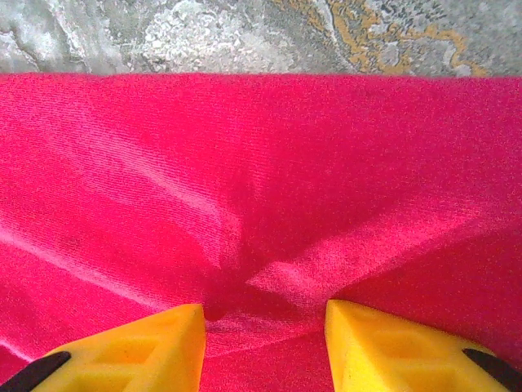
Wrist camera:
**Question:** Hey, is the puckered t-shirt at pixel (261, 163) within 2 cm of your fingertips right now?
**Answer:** no

